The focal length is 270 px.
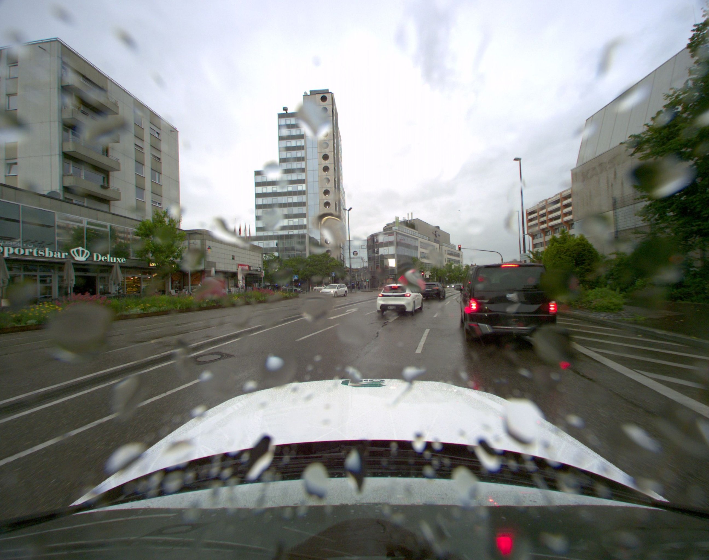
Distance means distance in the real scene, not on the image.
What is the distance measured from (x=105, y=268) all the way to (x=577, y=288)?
32997mm

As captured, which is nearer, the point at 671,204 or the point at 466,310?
the point at 466,310

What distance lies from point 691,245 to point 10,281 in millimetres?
34631

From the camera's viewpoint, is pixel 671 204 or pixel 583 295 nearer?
pixel 583 295

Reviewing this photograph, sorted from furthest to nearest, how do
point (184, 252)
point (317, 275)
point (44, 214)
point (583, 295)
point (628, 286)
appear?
point (317, 275), point (184, 252), point (44, 214), point (628, 286), point (583, 295)

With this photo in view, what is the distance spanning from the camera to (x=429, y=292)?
21.4 m

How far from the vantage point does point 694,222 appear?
11.5 metres

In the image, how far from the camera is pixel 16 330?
30.2 feet

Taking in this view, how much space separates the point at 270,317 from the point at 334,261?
57903 mm

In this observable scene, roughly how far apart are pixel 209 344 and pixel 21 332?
8100 millimetres

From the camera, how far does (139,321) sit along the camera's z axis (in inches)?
472

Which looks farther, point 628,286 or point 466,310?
point 628,286

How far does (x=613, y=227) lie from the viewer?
20269mm

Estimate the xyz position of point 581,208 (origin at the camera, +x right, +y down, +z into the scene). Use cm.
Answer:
(1927, -601, 2305)

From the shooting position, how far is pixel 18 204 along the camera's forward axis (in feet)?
56.7

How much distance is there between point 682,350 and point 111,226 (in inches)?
1465

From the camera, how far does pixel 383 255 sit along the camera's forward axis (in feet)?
254

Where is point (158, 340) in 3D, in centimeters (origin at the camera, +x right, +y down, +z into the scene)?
(-573, 175, 757)

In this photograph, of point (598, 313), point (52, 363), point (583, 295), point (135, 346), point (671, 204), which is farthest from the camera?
point (671, 204)

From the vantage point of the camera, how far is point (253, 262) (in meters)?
42.3

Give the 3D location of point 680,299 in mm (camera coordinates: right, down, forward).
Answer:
(15731, 1017, 12981)

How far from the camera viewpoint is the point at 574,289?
1107 centimetres

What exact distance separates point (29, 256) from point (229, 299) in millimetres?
12291
